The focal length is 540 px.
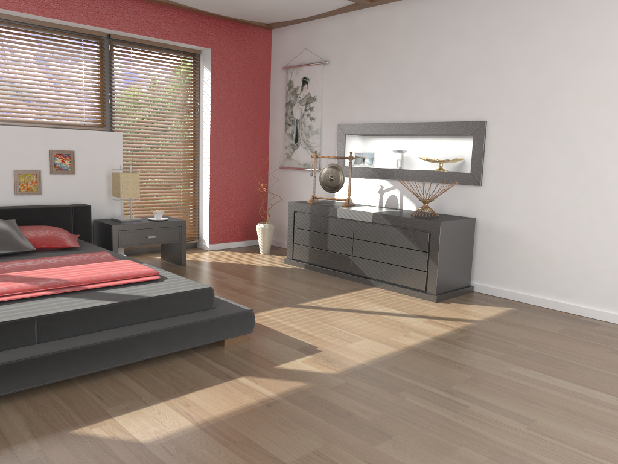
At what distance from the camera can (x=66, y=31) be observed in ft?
15.5

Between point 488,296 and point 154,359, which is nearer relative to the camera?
point 154,359

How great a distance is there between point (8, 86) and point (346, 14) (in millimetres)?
3082

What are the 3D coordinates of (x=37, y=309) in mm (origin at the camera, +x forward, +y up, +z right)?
(2471, -355, -1252)

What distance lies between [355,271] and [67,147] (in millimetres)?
2667

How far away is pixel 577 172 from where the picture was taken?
375cm

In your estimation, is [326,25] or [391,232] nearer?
[391,232]

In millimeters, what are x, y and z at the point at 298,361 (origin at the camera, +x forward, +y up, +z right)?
(2764, -668, -55)

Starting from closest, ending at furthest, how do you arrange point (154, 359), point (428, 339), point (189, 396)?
1. point (189, 396)
2. point (154, 359)
3. point (428, 339)

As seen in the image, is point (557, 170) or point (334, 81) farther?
point (334, 81)

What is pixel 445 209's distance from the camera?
4.54 m

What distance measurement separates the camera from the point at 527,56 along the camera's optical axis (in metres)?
3.95

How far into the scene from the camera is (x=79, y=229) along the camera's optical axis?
4527mm

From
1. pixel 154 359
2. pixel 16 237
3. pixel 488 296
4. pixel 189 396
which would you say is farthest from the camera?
pixel 488 296

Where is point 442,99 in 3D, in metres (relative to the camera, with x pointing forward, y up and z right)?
(4.49, 1.11, 1.12)

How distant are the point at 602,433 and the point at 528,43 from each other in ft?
9.40

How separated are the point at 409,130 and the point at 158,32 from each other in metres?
2.55

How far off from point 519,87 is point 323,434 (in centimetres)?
309

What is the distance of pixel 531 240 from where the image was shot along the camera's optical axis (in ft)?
13.2

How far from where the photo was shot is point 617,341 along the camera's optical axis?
3269mm

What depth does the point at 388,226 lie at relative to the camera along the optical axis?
429cm

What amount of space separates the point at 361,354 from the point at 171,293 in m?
1.07

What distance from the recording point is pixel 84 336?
248 cm
